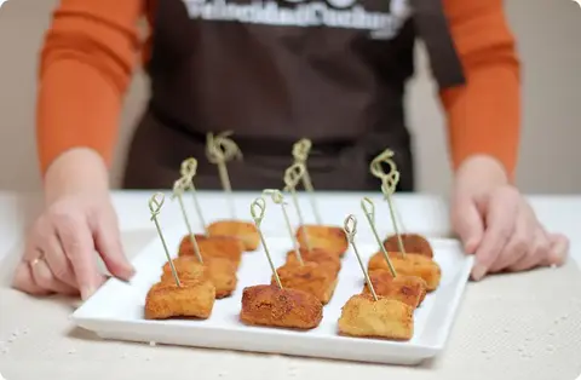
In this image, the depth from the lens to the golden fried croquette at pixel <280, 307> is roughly 1.1 meters.
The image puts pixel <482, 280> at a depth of 1.2 meters.
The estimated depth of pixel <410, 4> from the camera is 1.4 meters.
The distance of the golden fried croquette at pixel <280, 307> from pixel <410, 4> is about 0.5 meters.
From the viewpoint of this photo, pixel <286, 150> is 1.5 meters away.
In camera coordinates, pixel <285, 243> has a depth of 1.3 meters.
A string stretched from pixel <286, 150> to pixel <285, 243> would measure 0.2 meters.
